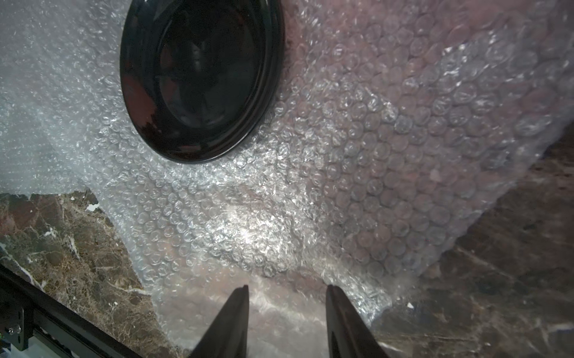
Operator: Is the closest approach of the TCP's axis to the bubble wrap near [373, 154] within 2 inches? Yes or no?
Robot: No
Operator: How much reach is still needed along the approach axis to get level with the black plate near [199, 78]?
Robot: About 11.2 centimetres
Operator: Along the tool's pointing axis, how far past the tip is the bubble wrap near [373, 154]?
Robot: About 6.2 centimetres
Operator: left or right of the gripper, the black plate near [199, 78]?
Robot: Left
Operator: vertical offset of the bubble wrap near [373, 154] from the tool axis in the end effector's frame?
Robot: 4.5 centimetres up
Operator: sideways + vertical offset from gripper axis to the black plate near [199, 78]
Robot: 6.8 centimetres left, then 8.7 centimetres up
